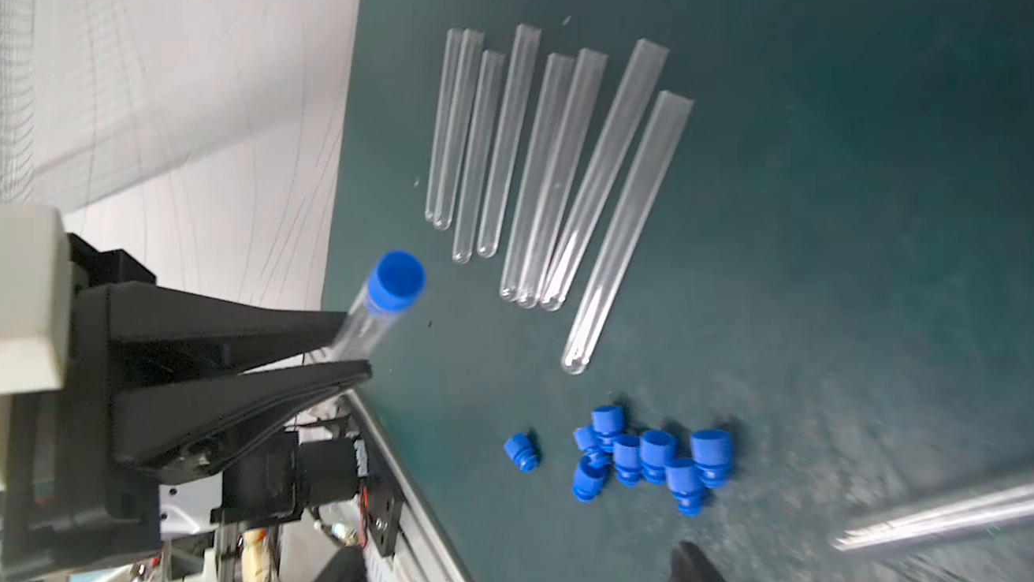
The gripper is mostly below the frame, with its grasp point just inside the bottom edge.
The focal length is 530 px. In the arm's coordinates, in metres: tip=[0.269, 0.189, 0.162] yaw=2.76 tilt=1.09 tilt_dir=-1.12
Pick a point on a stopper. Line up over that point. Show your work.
Stopper: pixel (395, 279)
Going straight down, the gripper lands at: (882, 483)
Error right in the image ≈ -0.057 m
Error up in the image ≈ 0.058 m
Image right, in the arm's axes = (cos(yaw), sin(yaw)) = (cos(2.76), sin(2.76)) = (-0.928, 0.372)
Image up, in the arm's axes = (-sin(yaw), cos(yaw)) = (-0.372, -0.928)
Move = error right × image right + error up × image up = -0.057 × (-0.928, 0.372) + 0.058 × (-0.372, -0.928) = (0.031, -0.075) m
Goal = tip + move = (0.269, 0.189) + (0.031, -0.075) = (0.300, 0.114) m
Distance to move = √(0.031² + (-0.075)²) = 0.081 m
Lined up to begin with (within 0.02 m)? 0.081 ≥ 0.02, so no
